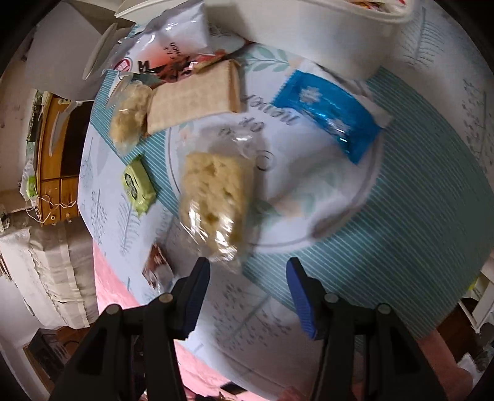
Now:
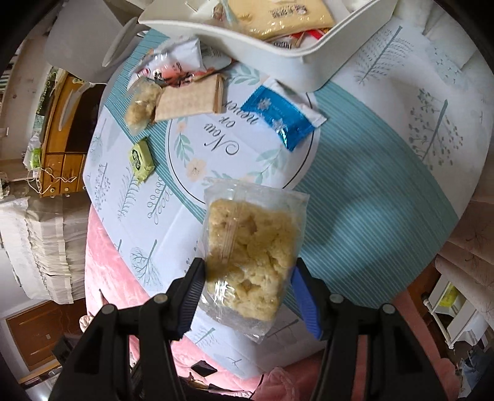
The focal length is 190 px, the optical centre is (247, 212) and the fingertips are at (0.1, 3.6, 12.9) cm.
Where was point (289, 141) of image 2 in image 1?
[352, 148]
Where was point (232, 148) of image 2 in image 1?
[264, 161]
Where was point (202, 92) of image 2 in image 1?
[210, 86]
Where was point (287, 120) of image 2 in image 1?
[348, 117]
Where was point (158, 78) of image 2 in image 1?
[144, 71]
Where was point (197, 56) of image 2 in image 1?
[202, 29]
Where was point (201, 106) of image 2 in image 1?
[211, 105]
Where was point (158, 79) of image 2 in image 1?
[145, 72]
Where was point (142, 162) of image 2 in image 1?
[138, 189]
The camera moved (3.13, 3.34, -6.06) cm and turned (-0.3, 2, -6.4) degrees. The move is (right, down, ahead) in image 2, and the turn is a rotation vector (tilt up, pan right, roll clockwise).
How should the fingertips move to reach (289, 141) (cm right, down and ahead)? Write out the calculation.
Match in image 1: (352, 148)
Lens distortion: too large to triangulate
Estimated depth: about 17.1 cm
Right of the camera: about 4.0 cm
Down from the camera: about -6.8 cm
From the fingertips = (right, down, depth) - fingertips = (4.0, -6.8, 17.1) - (0.1, 3.6, 12.9) = (3.9, -10.4, 4.2) cm
Is that point where the fingertips would close? no
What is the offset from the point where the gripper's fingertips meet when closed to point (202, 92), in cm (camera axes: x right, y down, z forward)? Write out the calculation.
Match in image 1: (210, 86)
Lens distortion: too large to triangulate
Estimated depth: about 20.0 cm
Right of the camera: about -5.7 cm
Down from the camera: about -15.1 cm
From the fingertips = (right, down, depth) - fingertips = (-5.7, -15.1, 20.0) - (0.1, 3.6, 12.9) = (-5.8, -18.7, 7.1) cm
Is that point where the fingertips would close? no
